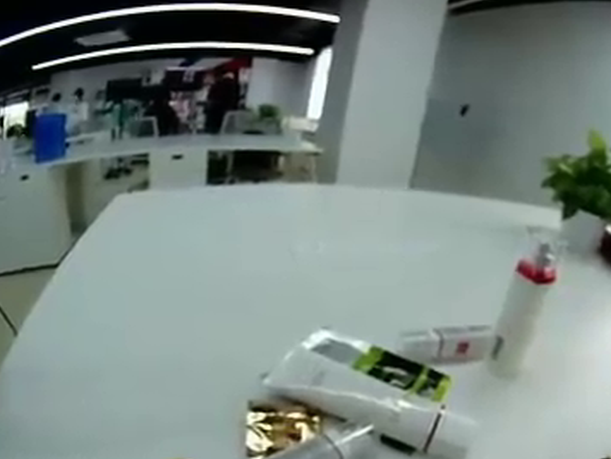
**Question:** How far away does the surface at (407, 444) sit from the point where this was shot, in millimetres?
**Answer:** 251 millimetres

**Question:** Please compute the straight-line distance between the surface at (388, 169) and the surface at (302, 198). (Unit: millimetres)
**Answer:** 2195 millimetres

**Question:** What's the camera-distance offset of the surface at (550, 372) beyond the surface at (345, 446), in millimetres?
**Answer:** 113 millimetres

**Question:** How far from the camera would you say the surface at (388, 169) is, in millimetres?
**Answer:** 3062 millimetres

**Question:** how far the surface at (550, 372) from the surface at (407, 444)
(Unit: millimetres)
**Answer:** 229 millimetres

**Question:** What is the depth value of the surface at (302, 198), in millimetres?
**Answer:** 1030 millimetres

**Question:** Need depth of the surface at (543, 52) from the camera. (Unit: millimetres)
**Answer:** 2270 millimetres

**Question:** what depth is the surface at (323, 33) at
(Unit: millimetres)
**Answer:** 5328 millimetres

